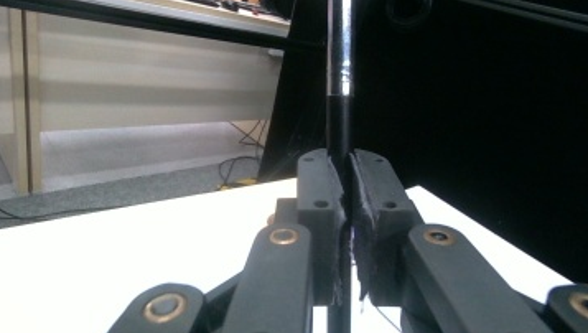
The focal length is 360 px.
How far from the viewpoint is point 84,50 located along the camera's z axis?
1191 millimetres

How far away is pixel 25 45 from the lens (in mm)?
1072

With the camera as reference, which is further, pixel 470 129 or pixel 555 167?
pixel 470 129

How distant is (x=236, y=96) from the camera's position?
171.6 cm

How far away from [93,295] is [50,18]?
116.5 centimetres

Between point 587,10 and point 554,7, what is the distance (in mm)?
76

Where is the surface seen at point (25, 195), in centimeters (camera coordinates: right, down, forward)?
(-97.0, 10.4, 131.2)

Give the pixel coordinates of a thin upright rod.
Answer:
(340,60)

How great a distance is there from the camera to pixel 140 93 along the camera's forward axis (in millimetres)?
1400

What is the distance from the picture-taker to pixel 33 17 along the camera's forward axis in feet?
3.455

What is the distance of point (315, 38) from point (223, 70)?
516mm

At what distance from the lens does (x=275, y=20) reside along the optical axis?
63.48 inches

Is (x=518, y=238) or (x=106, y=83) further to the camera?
(x=106, y=83)

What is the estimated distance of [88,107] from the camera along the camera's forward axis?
1298mm

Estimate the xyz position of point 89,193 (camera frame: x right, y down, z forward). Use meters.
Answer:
(-0.806, 0.107, 1.428)

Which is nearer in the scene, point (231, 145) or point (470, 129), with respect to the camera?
point (470, 129)

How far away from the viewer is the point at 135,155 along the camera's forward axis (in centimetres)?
168.4

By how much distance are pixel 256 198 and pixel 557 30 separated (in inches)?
39.10

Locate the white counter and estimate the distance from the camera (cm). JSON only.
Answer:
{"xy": [124, 241], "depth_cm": 32.1}
